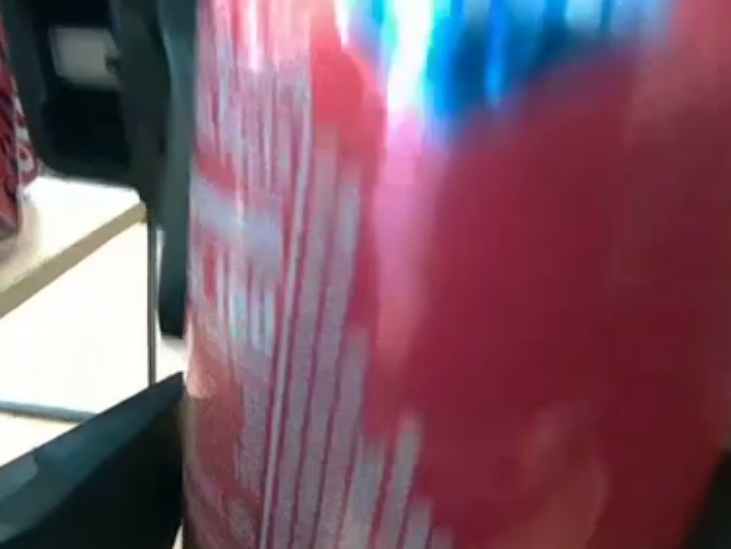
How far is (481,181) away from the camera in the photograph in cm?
5.1

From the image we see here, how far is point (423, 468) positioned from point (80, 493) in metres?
0.036

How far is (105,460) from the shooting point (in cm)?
7.0

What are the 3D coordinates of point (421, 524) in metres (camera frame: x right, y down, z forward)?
(0.005, 0.024, 0.061)

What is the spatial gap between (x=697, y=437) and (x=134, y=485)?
64 mm

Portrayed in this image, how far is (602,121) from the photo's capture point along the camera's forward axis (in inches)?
1.95

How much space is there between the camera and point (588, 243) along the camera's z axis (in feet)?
0.172

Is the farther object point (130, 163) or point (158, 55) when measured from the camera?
point (130, 163)

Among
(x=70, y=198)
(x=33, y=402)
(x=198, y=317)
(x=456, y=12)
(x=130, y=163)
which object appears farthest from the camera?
(x=33, y=402)

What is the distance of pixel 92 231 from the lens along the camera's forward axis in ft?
0.880

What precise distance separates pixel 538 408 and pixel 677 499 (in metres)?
0.024

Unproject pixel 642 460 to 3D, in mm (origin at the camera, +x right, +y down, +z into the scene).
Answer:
(27, 18, 62)

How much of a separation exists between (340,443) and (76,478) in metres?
0.029

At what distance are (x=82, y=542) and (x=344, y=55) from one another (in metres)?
0.055

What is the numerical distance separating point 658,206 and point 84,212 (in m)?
0.287

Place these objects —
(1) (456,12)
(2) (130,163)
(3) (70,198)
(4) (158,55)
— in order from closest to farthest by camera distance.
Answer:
(1) (456,12) → (4) (158,55) → (2) (130,163) → (3) (70,198)

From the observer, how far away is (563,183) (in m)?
0.051

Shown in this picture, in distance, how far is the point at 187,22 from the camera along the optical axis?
11.3cm

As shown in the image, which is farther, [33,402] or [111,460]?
[33,402]

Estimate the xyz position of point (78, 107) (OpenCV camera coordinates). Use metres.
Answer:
(-0.067, -0.039, 0.145)

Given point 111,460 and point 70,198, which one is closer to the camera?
point 111,460

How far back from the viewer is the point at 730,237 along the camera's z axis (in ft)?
0.179

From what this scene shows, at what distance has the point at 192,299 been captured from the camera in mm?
72
